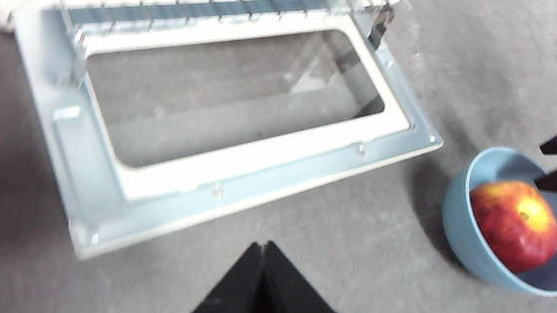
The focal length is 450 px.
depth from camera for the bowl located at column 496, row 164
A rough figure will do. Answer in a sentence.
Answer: Looking through the camera, the bowl located at column 496, row 164 is about 40 centimeters away.
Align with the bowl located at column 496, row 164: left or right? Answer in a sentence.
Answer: With respect to the fingers, the bowl located at column 496, row 164 is located on the right.
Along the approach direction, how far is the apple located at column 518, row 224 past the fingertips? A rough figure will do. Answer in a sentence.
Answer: Along the gripper's pointing direction, the apple located at column 518, row 224 lies ahead of the fingertips by 20 centimeters.
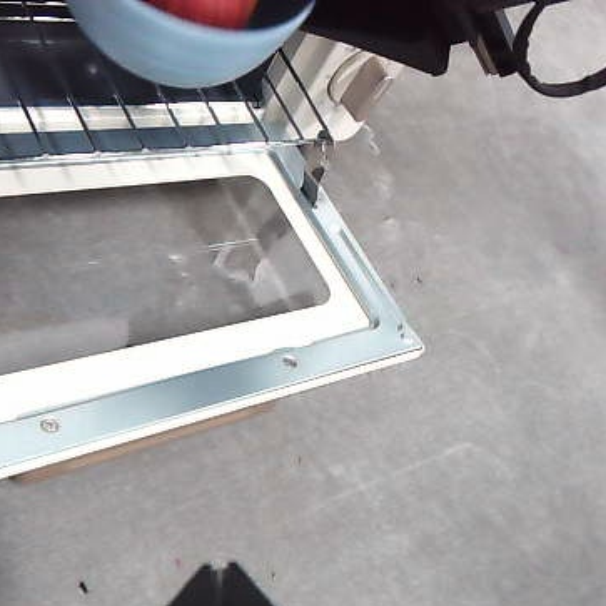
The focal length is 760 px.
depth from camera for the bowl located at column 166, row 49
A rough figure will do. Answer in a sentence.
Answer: Looking through the camera, the bowl located at column 166, row 49 is about 29 centimeters away.
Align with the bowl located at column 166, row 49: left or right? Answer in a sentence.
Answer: With respect to the fingers, the bowl located at column 166, row 49 is located on the left.
